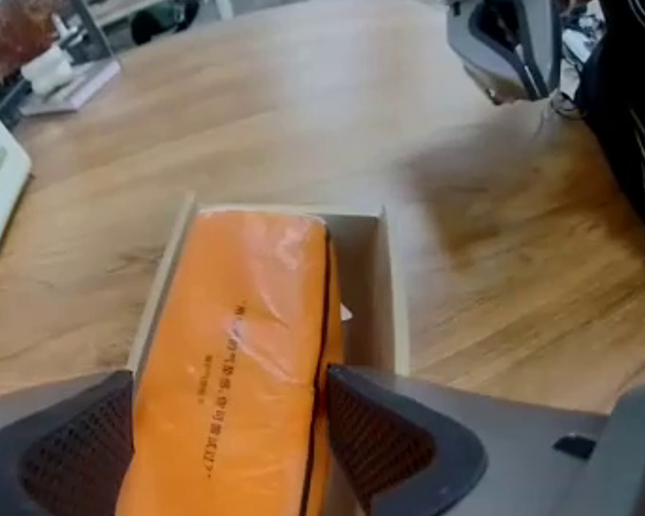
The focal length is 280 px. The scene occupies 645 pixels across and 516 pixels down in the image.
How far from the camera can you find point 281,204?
263mm

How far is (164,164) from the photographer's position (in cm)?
28.7

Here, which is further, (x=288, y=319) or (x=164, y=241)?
(x=164, y=241)

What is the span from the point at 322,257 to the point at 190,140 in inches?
10.97

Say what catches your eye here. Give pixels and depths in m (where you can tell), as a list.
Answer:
- orange pack (239,315): 0.114 m
- wooden holder (388,296)

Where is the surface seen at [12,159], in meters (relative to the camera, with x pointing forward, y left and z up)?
(0.220, 0.409, 0.131)

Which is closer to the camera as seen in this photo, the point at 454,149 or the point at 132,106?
the point at 454,149

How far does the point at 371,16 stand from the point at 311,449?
0.735 metres

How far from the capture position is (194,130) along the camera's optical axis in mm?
316

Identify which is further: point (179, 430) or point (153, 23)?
point (153, 23)

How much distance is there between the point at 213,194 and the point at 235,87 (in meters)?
0.218

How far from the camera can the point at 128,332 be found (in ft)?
0.639

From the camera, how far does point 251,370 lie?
0.340ft

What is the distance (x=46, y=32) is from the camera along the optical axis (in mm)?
273

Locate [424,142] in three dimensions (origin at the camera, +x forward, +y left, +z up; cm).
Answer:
(31.2, -11.8, 12.5)

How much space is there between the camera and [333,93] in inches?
13.98

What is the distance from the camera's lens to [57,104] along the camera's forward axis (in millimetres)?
349

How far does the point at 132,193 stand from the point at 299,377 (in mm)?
280
